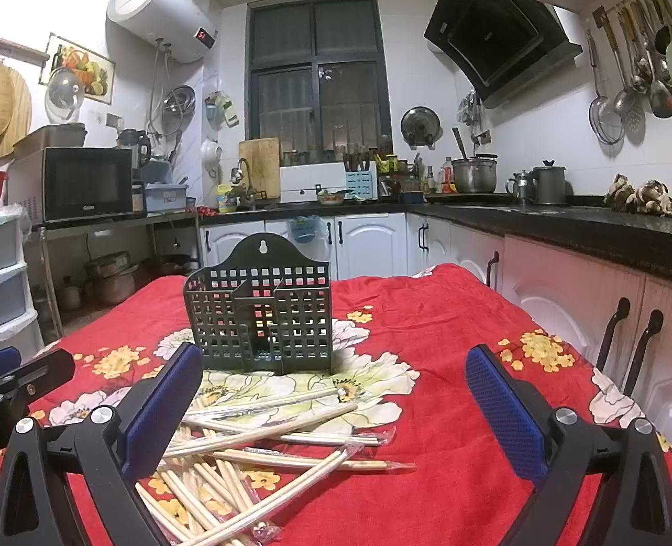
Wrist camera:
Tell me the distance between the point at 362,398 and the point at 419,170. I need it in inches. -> approx. 85 inches
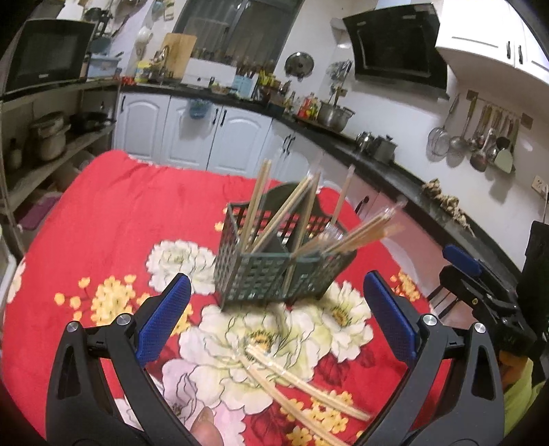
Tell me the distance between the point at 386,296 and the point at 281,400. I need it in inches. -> approx. 7 inches
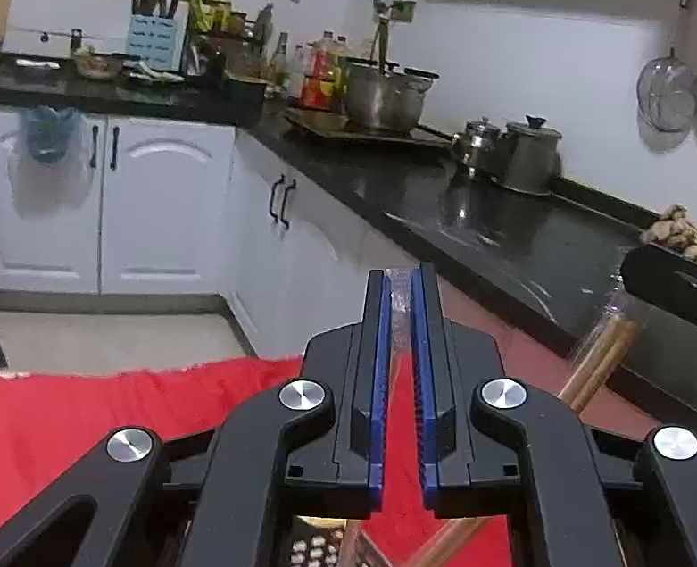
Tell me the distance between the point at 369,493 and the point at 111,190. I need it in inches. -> approx. 66 inches
